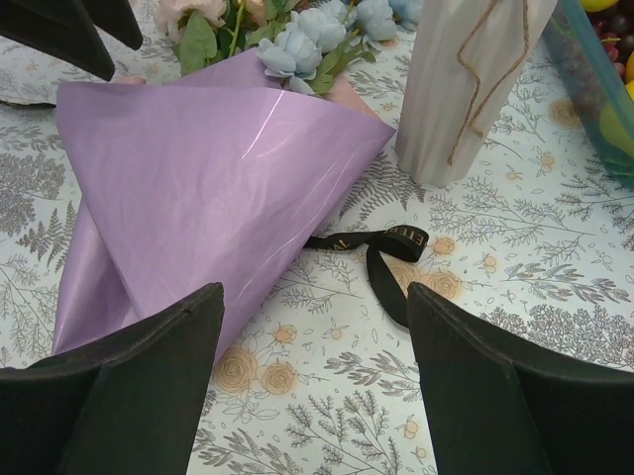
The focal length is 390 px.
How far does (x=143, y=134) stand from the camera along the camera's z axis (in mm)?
309

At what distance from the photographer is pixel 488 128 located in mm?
317

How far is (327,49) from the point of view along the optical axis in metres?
0.415

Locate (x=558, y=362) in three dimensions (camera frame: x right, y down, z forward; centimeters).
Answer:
(4.7, 2.3, 7.5)

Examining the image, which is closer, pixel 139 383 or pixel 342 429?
pixel 139 383

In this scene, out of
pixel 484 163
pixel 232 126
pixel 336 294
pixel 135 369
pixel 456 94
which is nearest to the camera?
pixel 135 369

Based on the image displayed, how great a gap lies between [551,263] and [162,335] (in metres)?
0.369

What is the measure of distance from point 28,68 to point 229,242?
450mm

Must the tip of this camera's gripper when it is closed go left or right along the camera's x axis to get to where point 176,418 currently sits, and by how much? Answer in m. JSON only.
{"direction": "left", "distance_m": 0.036}

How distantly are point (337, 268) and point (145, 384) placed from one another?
0.297 m

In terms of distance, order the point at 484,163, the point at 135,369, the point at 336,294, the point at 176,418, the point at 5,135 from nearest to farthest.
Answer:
1. the point at 135,369
2. the point at 176,418
3. the point at 336,294
4. the point at 484,163
5. the point at 5,135

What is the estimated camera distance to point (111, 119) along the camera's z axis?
0.320 m

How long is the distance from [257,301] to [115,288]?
13.6cm

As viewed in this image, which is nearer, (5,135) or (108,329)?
(108,329)

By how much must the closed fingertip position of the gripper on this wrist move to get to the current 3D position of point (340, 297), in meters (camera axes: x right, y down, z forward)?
(0.023, 0.033, 0.216)

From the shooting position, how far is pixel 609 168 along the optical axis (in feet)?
1.233

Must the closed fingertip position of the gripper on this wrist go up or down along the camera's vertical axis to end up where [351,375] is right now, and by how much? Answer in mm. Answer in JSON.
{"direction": "down", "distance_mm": 98}

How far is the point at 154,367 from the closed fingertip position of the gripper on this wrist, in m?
0.071

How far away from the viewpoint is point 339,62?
43.0cm

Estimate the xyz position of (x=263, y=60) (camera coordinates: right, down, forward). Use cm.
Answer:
(-5.4, -17.9, 38.3)

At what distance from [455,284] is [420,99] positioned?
16.8cm

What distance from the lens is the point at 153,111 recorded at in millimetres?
312

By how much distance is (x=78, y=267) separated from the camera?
0.317 meters

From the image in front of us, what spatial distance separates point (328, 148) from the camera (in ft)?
1.004

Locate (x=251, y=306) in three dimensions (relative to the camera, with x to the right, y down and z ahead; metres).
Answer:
(-0.050, 0.049, 0.296)

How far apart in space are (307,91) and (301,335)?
24.6 centimetres

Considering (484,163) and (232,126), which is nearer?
(232,126)
